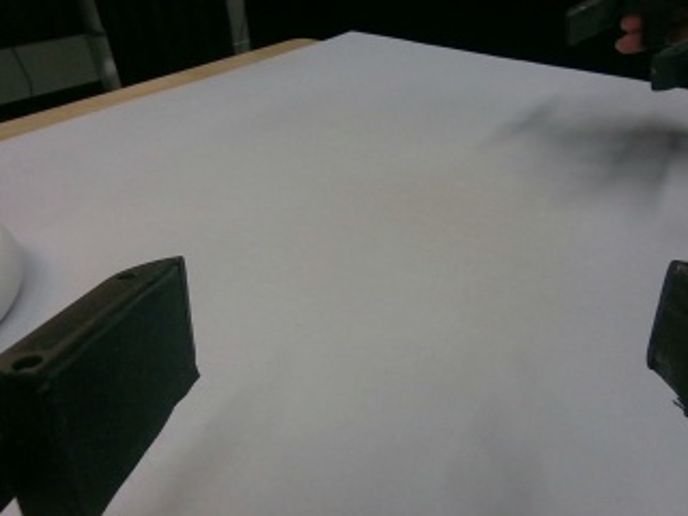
Are the camera and point (22, 256) separated by more than 0.5 m? Yes or no?

No

camera distance: point (686, 175) less than point (132, 241)? Yes or no?

No

Tell me the distance between the camera and point (50, 117). I need it in m. No need to be exact. Just the number.

0.48

From the camera, how far is point (592, 205)? I need it in m. No need to be exact. Just the number.

0.30

Estimate the distance from the camera to point (314, 295). I need it in m. No need to be exact. Just the number.

0.23

I'd like the distance from the camera to point (392, 177). I need it in m. No need to be exact. Just the number.

0.33

Estimate the distance that separates point (50, 117) and point (392, 177). I need it in m. No need to be exact. Just the number.

0.36

